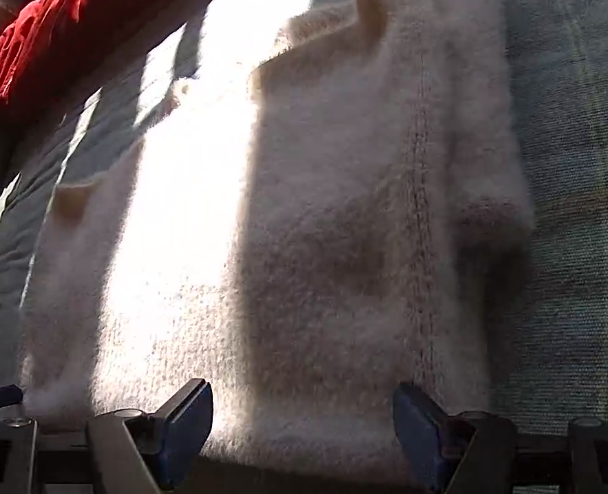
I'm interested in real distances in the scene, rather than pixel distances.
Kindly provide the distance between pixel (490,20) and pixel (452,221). 0.120 m
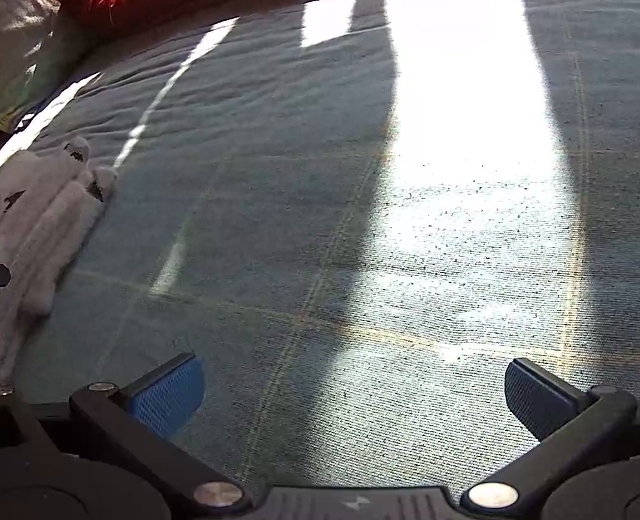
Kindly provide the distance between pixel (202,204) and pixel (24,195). 0.227 m
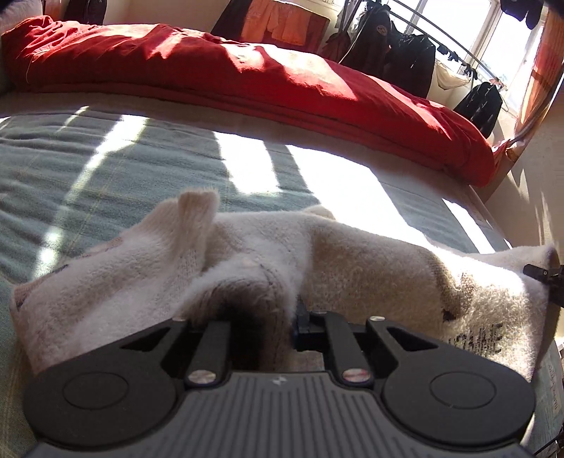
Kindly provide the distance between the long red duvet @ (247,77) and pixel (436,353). 0.596 m
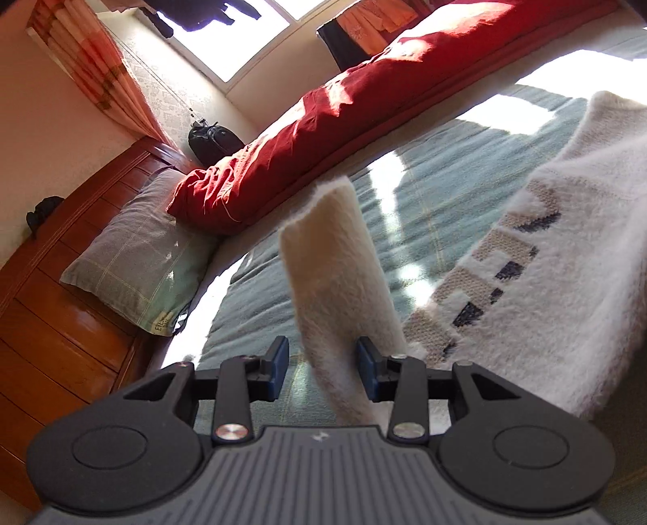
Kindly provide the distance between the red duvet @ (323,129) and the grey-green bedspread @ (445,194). 0.406 m
